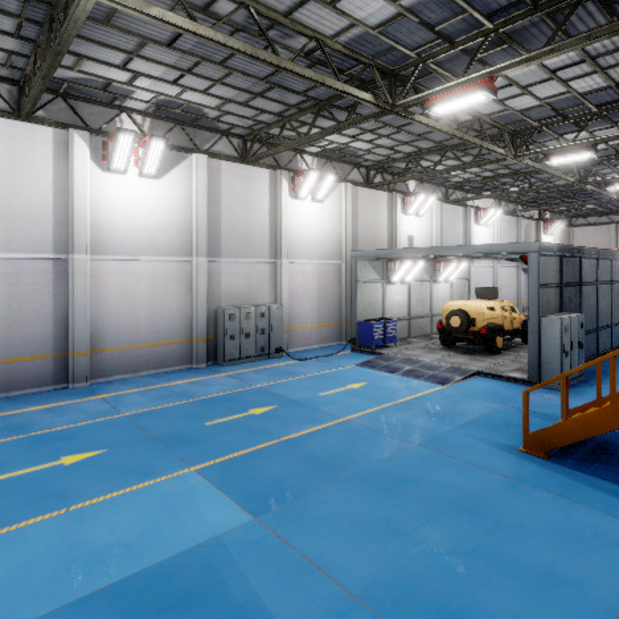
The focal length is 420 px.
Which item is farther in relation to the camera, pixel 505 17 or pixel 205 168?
pixel 205 168

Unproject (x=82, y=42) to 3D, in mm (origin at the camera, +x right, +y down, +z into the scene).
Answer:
(-5537, -6527, 9786)

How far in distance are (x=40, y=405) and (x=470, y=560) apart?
36.5 ft

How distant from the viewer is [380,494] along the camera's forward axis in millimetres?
7177

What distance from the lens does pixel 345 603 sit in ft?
16.2

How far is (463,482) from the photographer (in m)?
7.55

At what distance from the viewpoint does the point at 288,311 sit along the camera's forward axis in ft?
62.3

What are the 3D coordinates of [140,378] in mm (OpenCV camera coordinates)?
(-5659, 2247, 14518)

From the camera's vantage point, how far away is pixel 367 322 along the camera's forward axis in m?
18.6

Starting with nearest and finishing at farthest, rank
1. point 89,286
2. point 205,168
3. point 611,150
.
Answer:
point 89,286 < point 205,168 < point 611,150

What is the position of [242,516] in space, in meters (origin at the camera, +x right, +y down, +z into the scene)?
(-0.98, 3.01, 6.56)

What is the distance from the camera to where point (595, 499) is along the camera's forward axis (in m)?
7.00

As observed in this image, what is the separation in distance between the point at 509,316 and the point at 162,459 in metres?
15.6

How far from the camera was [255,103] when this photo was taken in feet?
44.3

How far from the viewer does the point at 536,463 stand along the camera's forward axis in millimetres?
8239

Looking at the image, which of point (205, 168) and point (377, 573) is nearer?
point (377, 573)

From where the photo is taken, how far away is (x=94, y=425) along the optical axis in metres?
10.3

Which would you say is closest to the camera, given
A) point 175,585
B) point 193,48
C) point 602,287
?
point 175,585

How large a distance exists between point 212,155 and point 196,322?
6.44m

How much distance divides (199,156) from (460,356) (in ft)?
42.0

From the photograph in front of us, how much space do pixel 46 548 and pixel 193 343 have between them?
33.9 feet

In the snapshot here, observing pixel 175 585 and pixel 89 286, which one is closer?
pixel 175 585

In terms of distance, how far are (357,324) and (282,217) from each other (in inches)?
229
